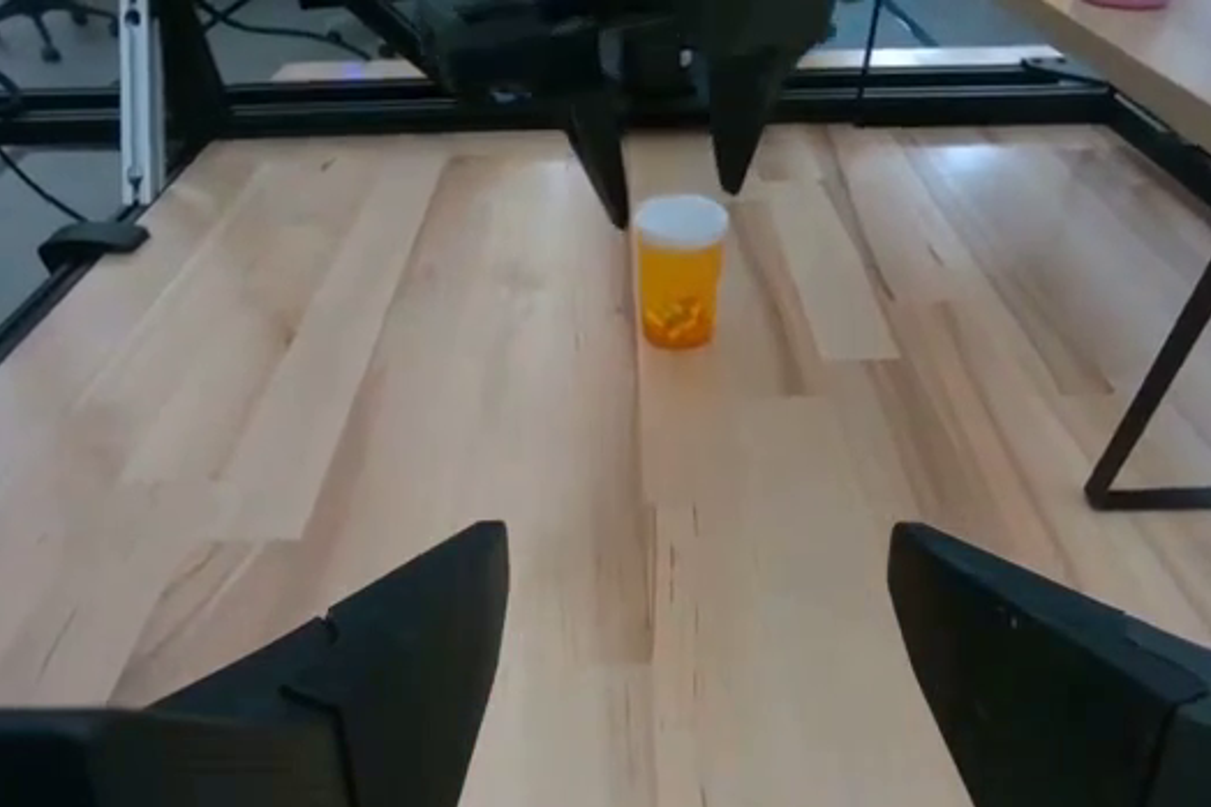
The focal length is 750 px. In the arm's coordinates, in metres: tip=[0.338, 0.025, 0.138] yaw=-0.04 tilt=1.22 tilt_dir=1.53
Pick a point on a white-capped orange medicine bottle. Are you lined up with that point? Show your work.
White-capped orange medicine bottle: at (680, 274)
Where the gripper would land if it went straight down: below the picture
Gap right in the picture ≈ 0.008 m
Gap up in the picture ≈ 0.244 m
Picture right, in the arm's axes = (cos(yaw), sin(yaw)) = (cos(-0.04), sin(-0.04)) = (0.999, -0.040)
Picture up, in the arm's axes = (-sin(yaw), cos(yaw)) = (0.040, 0.999)
Move = gap right × picture right + gap up × picture up = 0.008 × (0.999, -0.040) + 0.244 × (0.040, 0.999) = (0.018, 0.243) m
Goal = tip + move = (0.338, 0.025) + (0.018, 0.243) = (0.356, 0.268) m
Distance to move = √(0.018² + 0.243²) = 0.244 m
Lined up (within 0.02 m)? 0.244 ≥ 0.02, so no
